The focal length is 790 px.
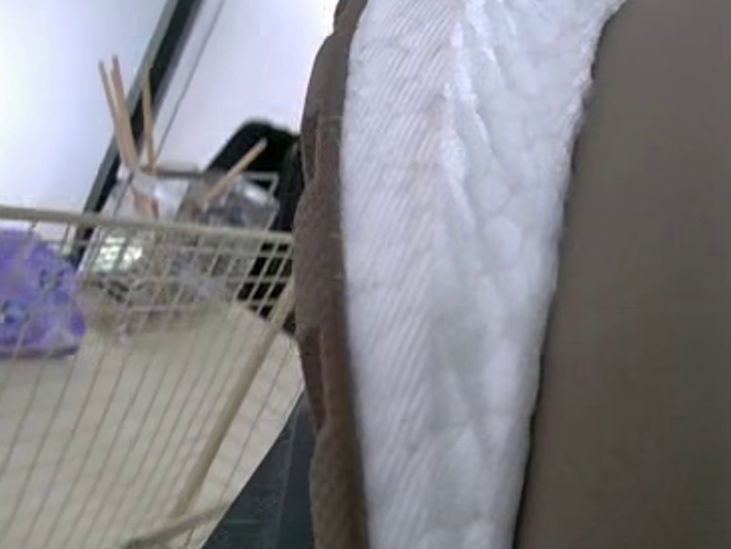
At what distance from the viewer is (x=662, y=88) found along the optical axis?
5.8cm

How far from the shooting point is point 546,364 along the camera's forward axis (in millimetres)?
61

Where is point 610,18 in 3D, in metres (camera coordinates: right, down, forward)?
(0.021, -0.022, 0.067)

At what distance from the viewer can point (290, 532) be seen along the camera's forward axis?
0.067m

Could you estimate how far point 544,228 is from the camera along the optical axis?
6.2 cm

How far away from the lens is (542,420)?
61 mm

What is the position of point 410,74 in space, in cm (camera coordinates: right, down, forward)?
(0.4, -1.5, 6.2)

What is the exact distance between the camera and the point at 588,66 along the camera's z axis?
0.065 m

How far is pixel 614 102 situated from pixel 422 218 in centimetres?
1.9

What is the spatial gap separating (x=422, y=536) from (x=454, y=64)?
3.6 cm

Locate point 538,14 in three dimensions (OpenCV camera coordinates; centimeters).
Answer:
(1.4, -2.1, 6.5)

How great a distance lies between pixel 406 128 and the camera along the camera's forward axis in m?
0.061

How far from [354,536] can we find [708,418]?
0.089 ft

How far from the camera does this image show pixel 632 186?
0.199 feet

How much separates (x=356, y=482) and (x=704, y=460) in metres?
0.025

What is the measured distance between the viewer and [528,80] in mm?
63
